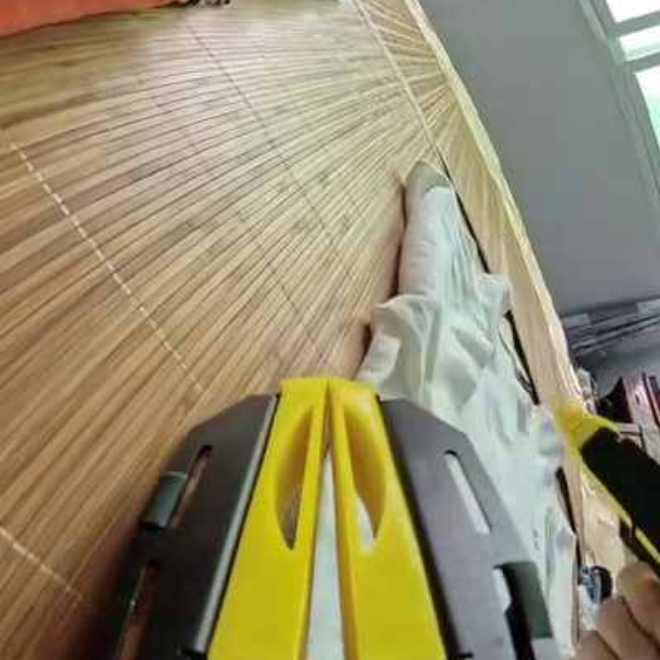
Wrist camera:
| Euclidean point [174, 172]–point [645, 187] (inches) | 135.5 |
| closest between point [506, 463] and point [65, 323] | point [65, 323] |
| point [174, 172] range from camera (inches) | 9.2 |
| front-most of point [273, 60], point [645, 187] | point [273, 60] |
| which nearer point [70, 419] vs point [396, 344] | point [70, 419] |
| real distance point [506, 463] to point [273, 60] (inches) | 22.2 |
